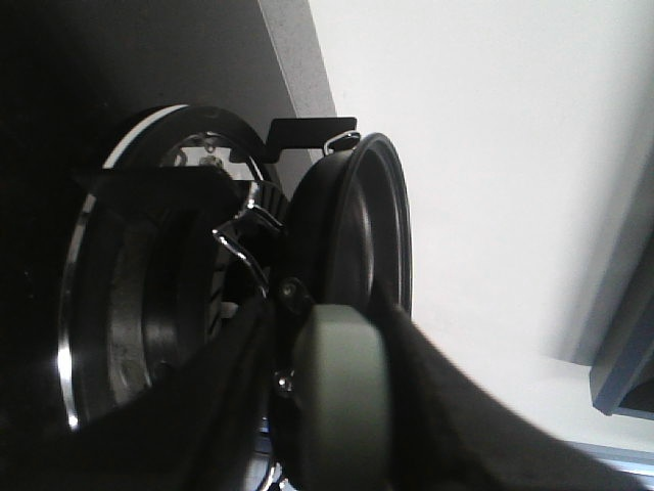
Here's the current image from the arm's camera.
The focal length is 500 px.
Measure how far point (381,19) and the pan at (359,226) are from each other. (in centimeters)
21.2cm

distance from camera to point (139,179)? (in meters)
0.150m

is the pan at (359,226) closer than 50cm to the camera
yes

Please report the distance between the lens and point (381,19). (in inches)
15.4in

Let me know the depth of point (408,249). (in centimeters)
28.7cm

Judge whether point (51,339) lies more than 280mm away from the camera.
no

